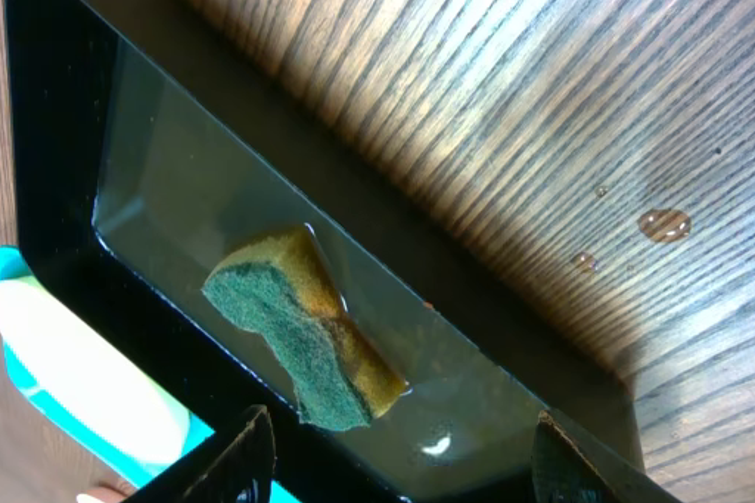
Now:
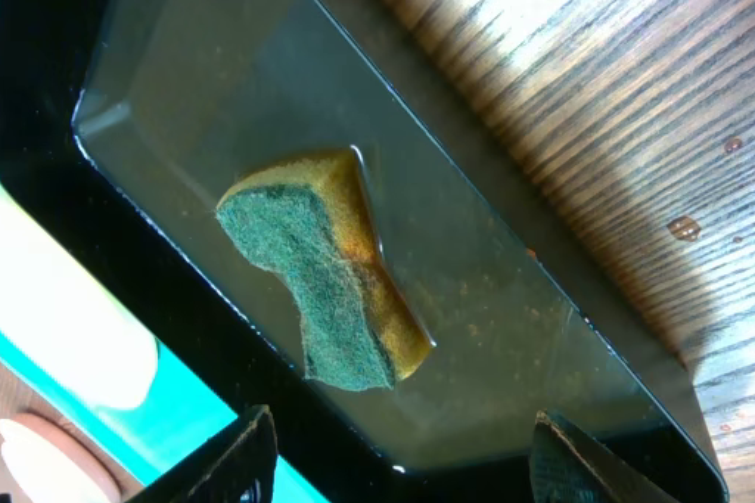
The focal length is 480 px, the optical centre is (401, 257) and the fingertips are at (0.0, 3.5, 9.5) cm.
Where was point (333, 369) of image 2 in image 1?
[320, 413]
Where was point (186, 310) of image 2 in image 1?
[199, 371]
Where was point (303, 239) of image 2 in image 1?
[272, 305]
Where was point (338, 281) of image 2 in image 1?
[310, 336]
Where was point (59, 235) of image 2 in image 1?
[88, 318]
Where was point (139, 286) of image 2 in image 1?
[157, 356]
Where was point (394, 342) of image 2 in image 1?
[366, 384]
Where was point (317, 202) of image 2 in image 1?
[278, 274]
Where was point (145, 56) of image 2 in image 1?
[141, 165]
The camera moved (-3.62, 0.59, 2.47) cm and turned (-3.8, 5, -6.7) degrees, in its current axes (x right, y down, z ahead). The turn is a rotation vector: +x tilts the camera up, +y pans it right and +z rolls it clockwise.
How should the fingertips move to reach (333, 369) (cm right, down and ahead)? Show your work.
In image 1: (320, 413)
Lens distortion: small
Corrected for the turn = (320, 413) rotated by (3.8, -5, 6.7) degrees = (262, 368)
Shift in x = 262 − 333 = -71 px
Pixels from centre = 262 − 401 = -139 px
Depth = (focal length × move right − pixels from centre × move ahead) ÷ shift = (480 × (-3.62) − (-139) × 2.47) ÷ (-71) = (-1737.6 − (-343.33)) ÷ (-71) = -1394.27 ÷ (-71) = 19.6 cm
Right of the camera = (x − centre x) × depth ÷ focal length = (333 − 401) × 19.6 ÷ 480 = -2.8 cm
Down from the camera = (y − centre y) × depth ÷ focal length = (369 − 257) × 19.6 ÷ 480 = 4.6 cm
Offset = (right, down, depth) − fingertips = (-2.8, 4.6, 19.6) − (0.0, 3.5, 9.5) = (-2.8, 1.1, 10.1) cm
Would closing now pinch that exact spot? no
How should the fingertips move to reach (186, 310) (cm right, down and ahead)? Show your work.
In image 1: (199, 371)
Lens distortion: small
Corrected for the turn = (199, 371) rotated by (3.8, -5, 6.7) degrees = (140, 315)
Shift in x = 140 − 186 = -46 px
Pixels from centre = 140 − 401 = -261 px
Depth = (focal length × move right − pixels from centre × move ahead) ÷ shift = (480 × (-3.62) − (-261) × 2.47) ÷ (-46) = (-1737.6 − (-644.67)) ÷ (-46) = -1092.93 ÷ (-46) = 23.8 cm
Right of the camera = (x − centre x) × depth ÷ focal length = (186 − 401) × 23.8 ÷ 480 = -10.7 cm
Down from the camera = (y − centre y) × depth ÷ focal length = (310 − 257) × 23.8 ÷ 480 = 2.6 cm
Offset = (right, down, depth) − fingertips = (-10.7, 2.6, 23.8) − (0.0, 3.5, 9.5) = (-10.7, -0.9, 14.3) cm
Would closing now pinch that exact spot? no
